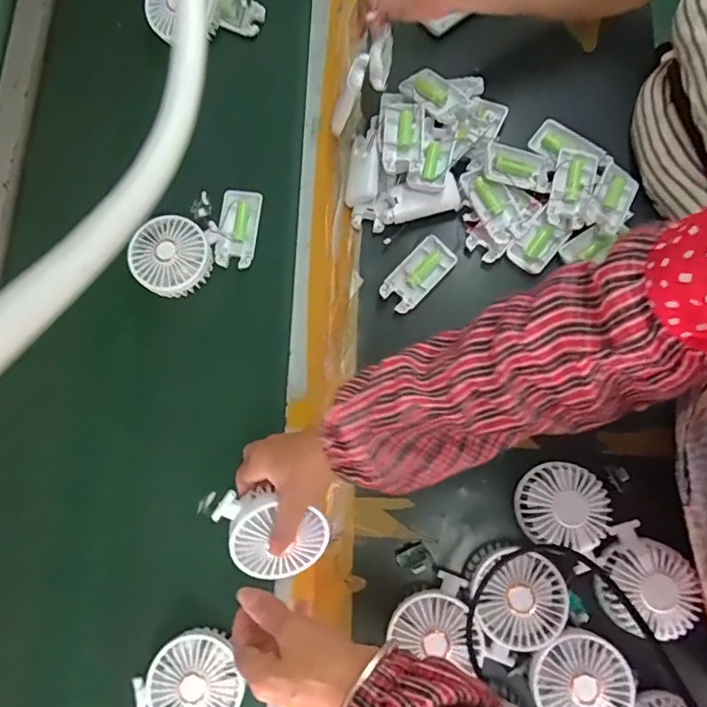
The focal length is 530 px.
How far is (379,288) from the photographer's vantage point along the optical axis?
1.984 ft

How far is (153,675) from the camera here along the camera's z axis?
0.488 meters

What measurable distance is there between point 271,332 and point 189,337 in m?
0.097

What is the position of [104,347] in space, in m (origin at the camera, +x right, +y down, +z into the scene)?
(-0.290, -0.007, 0.611)

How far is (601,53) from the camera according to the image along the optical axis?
0.660 m

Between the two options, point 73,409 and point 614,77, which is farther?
point 614,77

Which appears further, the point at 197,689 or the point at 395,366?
the point at 197,689

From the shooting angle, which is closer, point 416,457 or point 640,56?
point 416,457

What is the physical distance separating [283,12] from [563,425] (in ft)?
2.149

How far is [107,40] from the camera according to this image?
0.671 meters

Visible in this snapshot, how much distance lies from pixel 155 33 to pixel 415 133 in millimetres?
366

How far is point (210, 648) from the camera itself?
1.666 ft

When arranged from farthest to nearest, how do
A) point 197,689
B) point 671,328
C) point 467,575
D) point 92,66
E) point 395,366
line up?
point 92,66 → point 467,575 → point 197,689 → point 395,366 → point 671,328

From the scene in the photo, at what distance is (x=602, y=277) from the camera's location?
296mm

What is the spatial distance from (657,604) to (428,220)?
0.460 m

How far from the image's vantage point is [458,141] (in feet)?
2.059

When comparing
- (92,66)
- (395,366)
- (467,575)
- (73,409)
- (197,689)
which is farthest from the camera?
(92,66)

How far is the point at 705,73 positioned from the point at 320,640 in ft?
2.029

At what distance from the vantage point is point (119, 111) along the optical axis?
718mm

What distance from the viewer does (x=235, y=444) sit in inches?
25.05

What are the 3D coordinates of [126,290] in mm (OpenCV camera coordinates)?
(-261, -73, 606)

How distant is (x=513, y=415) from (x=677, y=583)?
0.276m

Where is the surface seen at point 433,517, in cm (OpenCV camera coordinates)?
(8.5, 17.5, 56.0)
